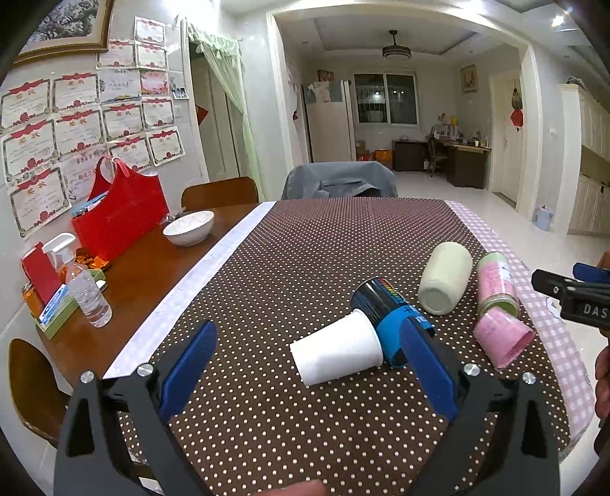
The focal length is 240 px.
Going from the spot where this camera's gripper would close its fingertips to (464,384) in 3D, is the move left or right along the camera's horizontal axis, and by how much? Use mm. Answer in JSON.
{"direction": "right", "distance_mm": 55}

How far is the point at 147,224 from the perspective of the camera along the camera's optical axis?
2.593 ft

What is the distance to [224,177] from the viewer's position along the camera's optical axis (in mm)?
2291

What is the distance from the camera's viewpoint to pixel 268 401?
0.231 metres

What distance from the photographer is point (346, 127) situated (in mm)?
3324

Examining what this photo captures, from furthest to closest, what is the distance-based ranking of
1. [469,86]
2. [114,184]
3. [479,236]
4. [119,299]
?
[469,86], [114,184], [479,236], [119,299]

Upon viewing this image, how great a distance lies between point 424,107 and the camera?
148.58 inches

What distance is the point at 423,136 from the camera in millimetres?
4106

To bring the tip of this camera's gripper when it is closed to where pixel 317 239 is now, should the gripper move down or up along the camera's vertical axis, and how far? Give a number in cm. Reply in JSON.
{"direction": "up", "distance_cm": 7.3}

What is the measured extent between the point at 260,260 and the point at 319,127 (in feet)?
11.724

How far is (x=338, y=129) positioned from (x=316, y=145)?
46.3 centimetres

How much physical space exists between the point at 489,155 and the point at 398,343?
13.952 feet

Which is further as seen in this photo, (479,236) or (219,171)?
(219,171)

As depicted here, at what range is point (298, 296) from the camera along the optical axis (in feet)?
1.278

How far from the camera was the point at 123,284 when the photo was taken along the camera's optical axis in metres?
0.479

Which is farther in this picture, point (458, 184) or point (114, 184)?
point (458, 184)

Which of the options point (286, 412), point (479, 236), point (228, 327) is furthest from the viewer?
point (479, 236)

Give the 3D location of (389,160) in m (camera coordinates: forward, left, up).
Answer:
(4.374, -1.720, 1.975)

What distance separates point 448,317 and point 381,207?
1.528ft

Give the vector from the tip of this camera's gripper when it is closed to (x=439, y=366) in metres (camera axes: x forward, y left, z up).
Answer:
(-0.061, -0.050, -0.006)

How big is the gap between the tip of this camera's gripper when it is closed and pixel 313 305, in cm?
24.1

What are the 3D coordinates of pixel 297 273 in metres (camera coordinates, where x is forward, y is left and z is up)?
(0.449, 0.018, -0.034)

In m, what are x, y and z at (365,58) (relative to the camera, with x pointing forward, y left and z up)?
(3.435, -1.191, 4.025)

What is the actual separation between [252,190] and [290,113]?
1786 mm

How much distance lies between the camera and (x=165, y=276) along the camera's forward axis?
0.491 metres

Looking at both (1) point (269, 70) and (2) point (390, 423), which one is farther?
(1) point (269, 70)

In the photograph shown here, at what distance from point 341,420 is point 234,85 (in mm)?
2412
